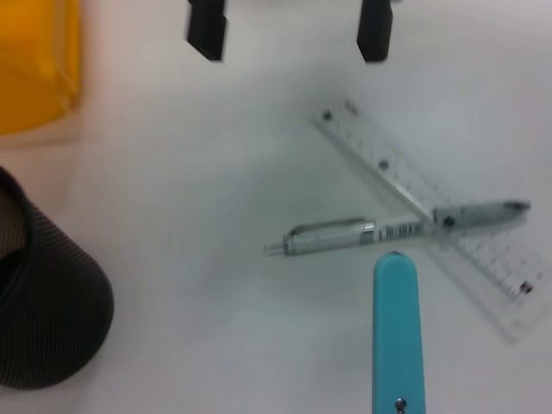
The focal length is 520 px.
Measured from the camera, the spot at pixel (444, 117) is 13.1 inches away.
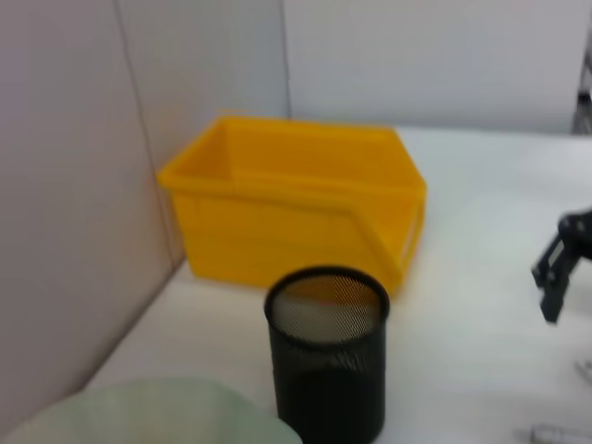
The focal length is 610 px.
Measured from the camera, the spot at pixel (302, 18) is 34.5 inches away.
